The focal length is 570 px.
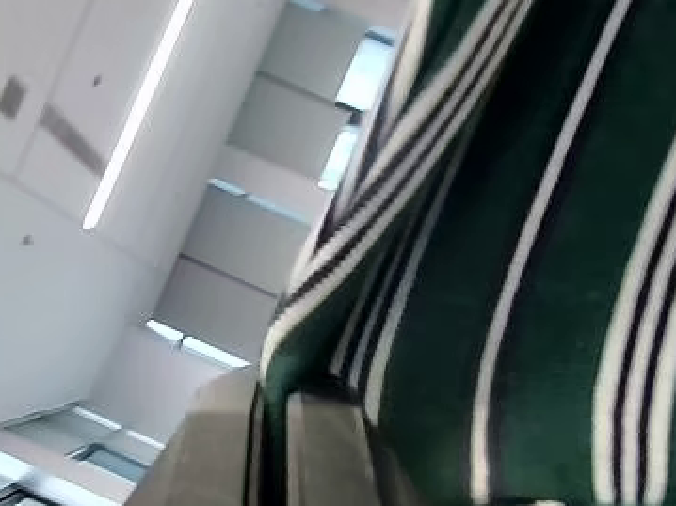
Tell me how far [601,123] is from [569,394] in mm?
50

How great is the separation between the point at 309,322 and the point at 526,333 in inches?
1.82

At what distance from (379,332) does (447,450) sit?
0.026 meters

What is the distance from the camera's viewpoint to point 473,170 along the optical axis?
0.109 meters

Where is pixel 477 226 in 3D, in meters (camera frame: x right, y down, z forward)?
(0.025, -0.004, 0.109)

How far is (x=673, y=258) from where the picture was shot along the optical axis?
4.42 inches

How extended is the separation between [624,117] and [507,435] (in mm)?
62

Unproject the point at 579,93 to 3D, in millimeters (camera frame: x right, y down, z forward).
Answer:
(43, -28, 114)

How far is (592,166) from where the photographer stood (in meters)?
0.114

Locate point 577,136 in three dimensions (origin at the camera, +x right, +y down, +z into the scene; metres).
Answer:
(0.043, -0.021, 0.114)

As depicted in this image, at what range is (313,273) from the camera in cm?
8.5

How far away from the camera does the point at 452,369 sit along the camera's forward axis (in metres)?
0.106

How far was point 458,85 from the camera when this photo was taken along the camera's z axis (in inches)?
3.49

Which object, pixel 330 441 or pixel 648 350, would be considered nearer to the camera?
pixel 330 441

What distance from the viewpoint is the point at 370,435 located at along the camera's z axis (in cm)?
7.2

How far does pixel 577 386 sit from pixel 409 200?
4.9 centimetres

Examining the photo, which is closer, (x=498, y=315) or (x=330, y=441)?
(x=330, y=441)

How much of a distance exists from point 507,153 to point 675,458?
0.062 m

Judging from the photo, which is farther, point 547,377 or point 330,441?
point 547,377

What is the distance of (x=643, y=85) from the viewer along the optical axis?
4.57 inches

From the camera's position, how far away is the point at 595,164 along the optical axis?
0.114m
